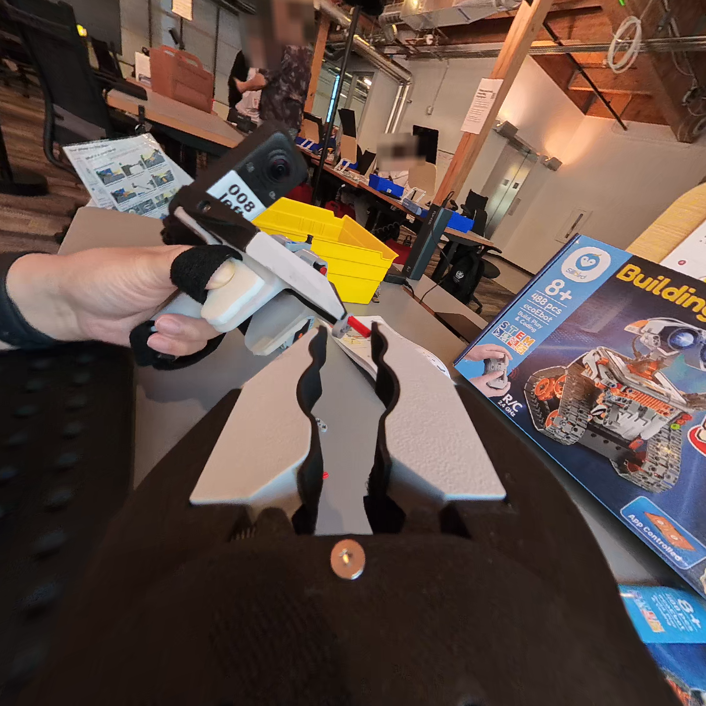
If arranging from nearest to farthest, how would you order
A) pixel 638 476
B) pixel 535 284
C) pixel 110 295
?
pixel 110 295, pixel 638 476, pixel 535 284

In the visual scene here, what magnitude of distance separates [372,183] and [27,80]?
18.376ft

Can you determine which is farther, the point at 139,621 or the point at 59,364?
the point at 59,364

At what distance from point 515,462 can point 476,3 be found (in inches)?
205.84

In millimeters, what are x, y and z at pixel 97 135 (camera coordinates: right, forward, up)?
(-1243, 1444, 1058)

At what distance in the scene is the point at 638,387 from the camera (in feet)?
0.963

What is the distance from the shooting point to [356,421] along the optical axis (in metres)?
0.297

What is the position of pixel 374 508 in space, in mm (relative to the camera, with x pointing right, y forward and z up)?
(17, 229, -120)

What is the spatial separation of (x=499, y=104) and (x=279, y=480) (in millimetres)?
4064

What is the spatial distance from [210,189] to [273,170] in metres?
0.050

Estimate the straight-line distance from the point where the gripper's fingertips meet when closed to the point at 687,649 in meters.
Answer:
0.346

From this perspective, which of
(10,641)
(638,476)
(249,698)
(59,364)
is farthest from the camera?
(638,476)

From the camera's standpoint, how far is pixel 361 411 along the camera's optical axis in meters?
0.312

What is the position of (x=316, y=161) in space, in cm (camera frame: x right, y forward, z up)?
(-44.9, 363.3, 235.2)

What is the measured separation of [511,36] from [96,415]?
4160 mm

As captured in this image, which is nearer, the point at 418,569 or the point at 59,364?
the point at 418,569

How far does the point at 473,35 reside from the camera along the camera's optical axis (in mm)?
4851

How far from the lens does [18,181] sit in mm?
1863

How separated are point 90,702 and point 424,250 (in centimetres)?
78.5

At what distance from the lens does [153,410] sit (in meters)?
0.233

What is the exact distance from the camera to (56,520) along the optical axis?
14.4 centimetres

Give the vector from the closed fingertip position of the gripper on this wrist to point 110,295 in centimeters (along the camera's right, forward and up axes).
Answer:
(-14.1, 2.2, 2.1)

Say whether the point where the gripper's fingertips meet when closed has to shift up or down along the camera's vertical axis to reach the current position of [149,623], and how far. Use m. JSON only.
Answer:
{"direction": "down", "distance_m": 0.053}

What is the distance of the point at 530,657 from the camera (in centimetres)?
4.0

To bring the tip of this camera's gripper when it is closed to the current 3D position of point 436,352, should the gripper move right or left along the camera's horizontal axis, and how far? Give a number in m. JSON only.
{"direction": "right", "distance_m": 0.138}

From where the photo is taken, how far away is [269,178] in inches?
9.11

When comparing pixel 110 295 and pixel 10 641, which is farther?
pixel 110 295
